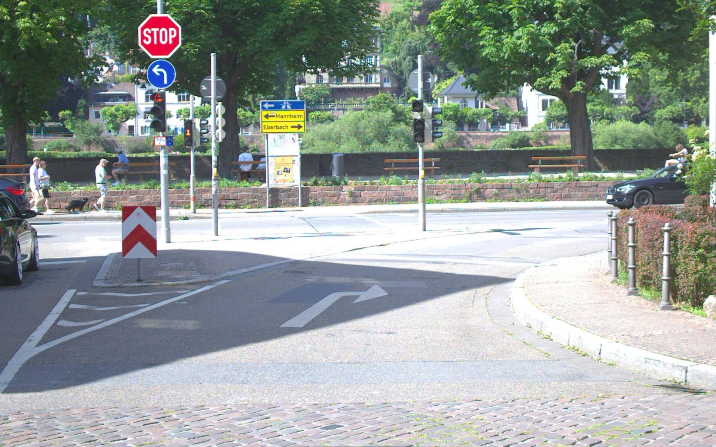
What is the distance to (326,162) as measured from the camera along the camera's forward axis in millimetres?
51295

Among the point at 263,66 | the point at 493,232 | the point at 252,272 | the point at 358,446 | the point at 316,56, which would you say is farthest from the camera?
the point at 263,66

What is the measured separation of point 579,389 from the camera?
953 centimetres

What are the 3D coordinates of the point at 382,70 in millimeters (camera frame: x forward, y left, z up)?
(46679, -997, 5401)

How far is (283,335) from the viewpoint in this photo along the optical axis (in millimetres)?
13072

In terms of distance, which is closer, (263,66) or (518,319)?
(518,319)

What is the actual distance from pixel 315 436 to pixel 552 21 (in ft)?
149

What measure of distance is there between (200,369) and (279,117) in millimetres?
32078

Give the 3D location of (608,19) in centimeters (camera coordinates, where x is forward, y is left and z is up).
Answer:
(4788, -947, 742)

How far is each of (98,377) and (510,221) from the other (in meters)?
24.0

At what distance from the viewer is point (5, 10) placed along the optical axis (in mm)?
42678

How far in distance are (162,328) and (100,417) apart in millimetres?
5039

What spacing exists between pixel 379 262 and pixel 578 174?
23.5 metres

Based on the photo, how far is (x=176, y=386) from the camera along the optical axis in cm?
995

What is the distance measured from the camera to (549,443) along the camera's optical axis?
759 centimetres

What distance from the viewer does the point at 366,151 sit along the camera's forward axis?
52515 mm

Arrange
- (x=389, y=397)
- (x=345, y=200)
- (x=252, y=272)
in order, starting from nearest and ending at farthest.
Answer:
(x=389, y=397)
(x=252, y=272)
(x=345, y=200)

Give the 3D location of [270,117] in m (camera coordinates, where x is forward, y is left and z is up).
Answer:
(42.21, 2.80, 3.35)

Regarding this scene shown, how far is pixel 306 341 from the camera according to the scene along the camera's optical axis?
12.8m

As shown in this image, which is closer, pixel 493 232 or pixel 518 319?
pixel 518 319

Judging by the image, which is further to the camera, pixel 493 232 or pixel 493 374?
pixel 493 232

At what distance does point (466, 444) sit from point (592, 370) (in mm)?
3307

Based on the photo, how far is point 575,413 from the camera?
8.59 m
